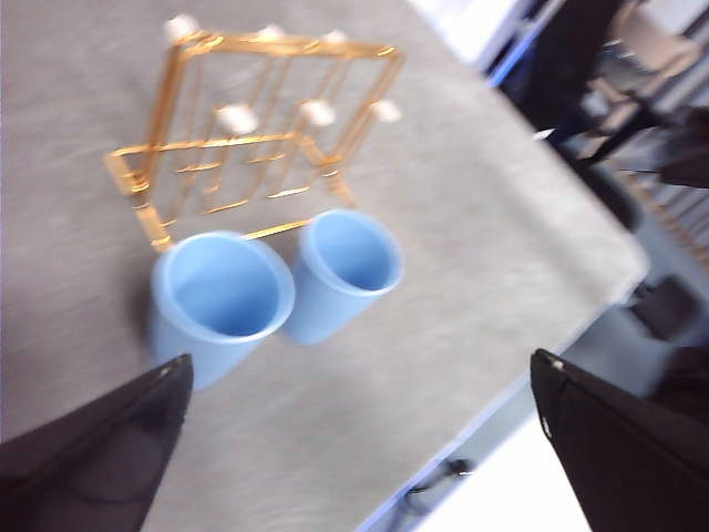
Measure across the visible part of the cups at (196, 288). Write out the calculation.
Actual size ≈ 8.1 cm
Edge pixels: (166, 253), (250, 352)
Size in the image = √((250 - 166)² + (352 - 253)²) = 130 px
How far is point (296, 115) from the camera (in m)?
0.643
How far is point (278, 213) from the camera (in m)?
0.531
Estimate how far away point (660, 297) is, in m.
1.640
